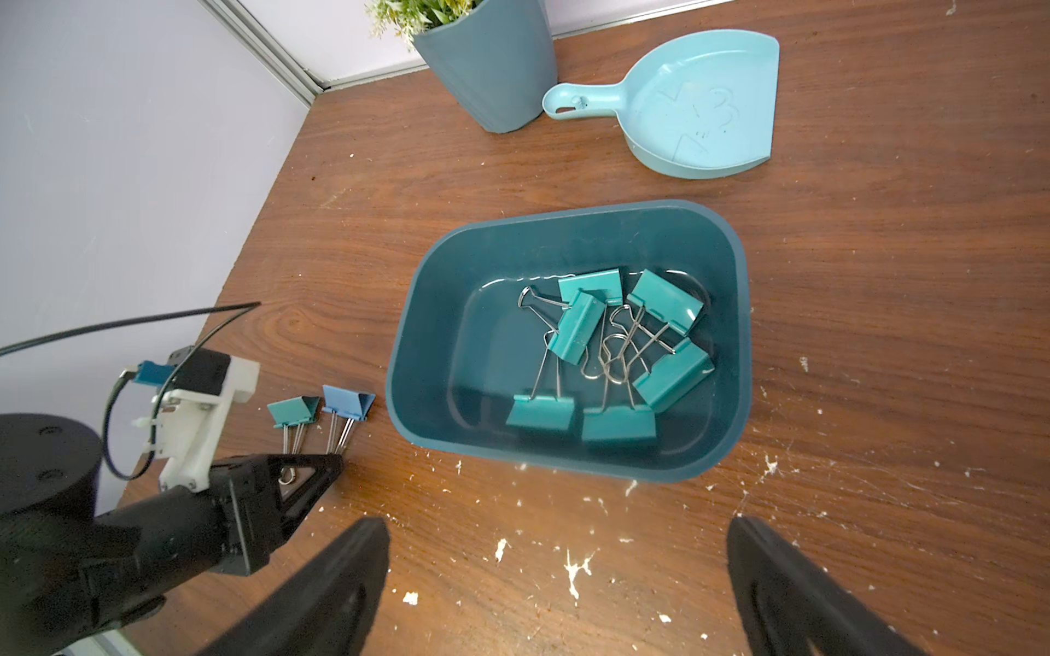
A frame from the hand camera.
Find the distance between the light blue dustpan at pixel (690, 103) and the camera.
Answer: approx. 0.342 m
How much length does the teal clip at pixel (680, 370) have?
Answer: approx. 0.051 m
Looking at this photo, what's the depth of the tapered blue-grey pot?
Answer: approx. 0.332 m
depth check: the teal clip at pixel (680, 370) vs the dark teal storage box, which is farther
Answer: the dark teal storage box
